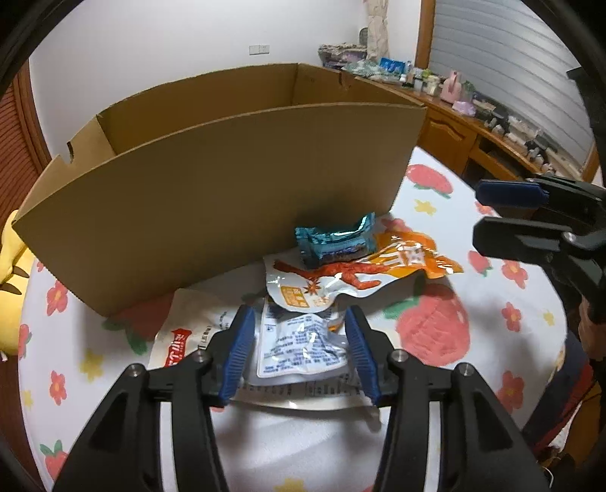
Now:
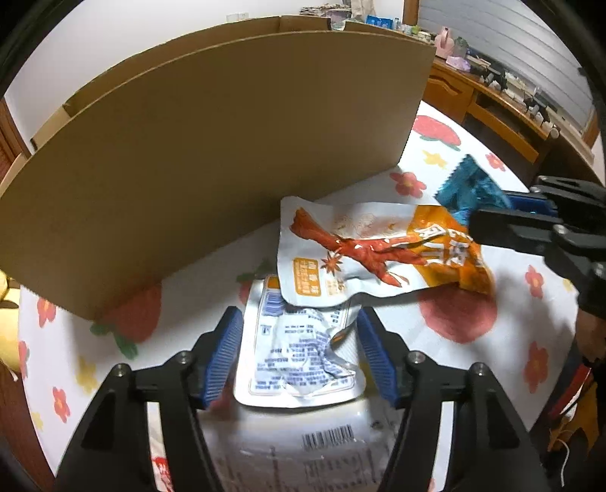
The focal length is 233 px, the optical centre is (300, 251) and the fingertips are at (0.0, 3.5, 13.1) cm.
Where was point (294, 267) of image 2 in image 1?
[282, 291]
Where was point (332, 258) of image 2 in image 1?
[312, 285]
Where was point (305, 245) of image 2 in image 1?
[288, 277]
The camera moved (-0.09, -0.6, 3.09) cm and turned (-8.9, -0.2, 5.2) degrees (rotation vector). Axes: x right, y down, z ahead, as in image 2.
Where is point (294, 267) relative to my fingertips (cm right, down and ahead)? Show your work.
Match in image 1: (282, 291)
Lens distortion: too large to triangulate
Estimated depth ≈ 13.4 cm
Right of the camera = (x - centre x) * depth / focal length = (294 - 300) * 13.4 / 233 = -0.3 cm
Down from the camera = (y - centre y) * depth / focal length = (267 - 251) * 13.4 / 233 = 0.9 cm
Offset = (right, down, depth) - fingertips = (-0.3, 0.9, 13.4) - (0.0, 3.5, 13.1) = (-0.3, -2.6, 0.3) cm
Between the fingers? no
